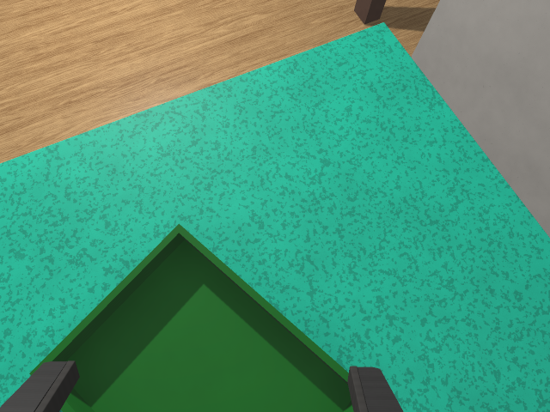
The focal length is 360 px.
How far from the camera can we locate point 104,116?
4.871 ft

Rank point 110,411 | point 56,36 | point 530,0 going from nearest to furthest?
point 110,411 < point 530,0 < point 56,36

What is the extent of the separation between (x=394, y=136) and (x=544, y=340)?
268 mm

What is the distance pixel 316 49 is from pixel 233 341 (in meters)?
0.39

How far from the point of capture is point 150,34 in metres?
1.64

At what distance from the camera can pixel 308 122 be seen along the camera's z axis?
0.45 metres

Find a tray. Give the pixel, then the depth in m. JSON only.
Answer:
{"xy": [195, 344], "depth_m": 0.352}

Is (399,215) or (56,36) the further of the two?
(56,36)

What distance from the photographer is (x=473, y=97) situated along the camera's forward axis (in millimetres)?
561

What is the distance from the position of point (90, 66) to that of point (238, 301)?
5.240 feet

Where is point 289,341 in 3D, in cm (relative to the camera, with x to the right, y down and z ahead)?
(1.4, 13.4, 35.5)

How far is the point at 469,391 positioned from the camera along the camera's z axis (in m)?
0.34

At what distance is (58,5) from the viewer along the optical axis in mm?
1692

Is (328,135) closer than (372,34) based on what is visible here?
Yes

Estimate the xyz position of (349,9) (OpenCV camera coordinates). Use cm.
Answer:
(35.8, -94.5, 172.6)

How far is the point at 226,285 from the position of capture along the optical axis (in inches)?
14.66

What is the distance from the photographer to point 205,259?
38.1 centimetres

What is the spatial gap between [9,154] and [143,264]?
56.21 inches
